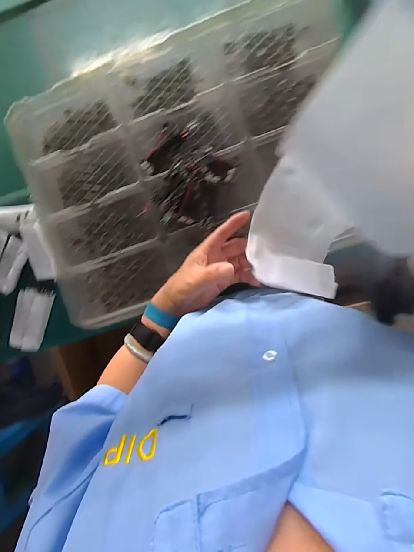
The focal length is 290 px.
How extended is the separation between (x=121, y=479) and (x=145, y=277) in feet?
1.08

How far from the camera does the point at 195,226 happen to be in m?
0.47

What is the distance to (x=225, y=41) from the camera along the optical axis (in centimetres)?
49.6

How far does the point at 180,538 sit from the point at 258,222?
0.30 m

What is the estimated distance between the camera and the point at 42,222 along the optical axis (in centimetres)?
51.3

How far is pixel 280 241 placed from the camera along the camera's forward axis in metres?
0.37

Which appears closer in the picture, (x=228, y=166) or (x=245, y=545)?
(x=245, y=545)

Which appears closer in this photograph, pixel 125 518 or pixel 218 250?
pixel 125 518

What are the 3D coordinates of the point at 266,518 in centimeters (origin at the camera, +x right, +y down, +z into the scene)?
(2.9, 12.0, 14.6)

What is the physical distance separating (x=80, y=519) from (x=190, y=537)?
100mm

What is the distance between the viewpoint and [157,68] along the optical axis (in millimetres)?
496

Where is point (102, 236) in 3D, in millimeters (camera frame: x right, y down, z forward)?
(-184, -69, 518)

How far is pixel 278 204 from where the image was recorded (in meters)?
0.37

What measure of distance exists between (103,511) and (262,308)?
0.22 meters

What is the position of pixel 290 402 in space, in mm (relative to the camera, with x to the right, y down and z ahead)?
(58, 87, 202)

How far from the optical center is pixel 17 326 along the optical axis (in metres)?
0.63

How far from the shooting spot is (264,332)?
27.5 cm

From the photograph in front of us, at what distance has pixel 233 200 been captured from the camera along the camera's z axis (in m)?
0.49

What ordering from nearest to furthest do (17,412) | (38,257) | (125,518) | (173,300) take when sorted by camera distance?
(125,518) → (173,300) → (38,257) → (17,412)

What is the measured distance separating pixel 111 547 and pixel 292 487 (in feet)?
0.38

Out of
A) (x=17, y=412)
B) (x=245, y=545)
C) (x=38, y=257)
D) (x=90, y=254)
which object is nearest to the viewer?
(x=245, y=545)

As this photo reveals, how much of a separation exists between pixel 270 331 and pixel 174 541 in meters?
0.17

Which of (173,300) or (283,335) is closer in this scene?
(283,335)
